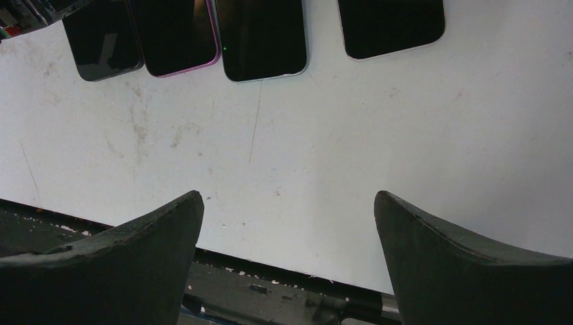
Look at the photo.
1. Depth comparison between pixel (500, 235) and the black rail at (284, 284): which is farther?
the black rail at (284, 284)
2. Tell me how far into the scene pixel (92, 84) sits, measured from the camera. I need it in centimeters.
27.6 centimeters
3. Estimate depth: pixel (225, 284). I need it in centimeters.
28.4 centimeters
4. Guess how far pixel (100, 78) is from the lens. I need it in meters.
0.267 meters
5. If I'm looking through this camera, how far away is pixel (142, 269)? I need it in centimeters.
8.9 centimeters
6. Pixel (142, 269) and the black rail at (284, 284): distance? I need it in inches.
8.0 inches
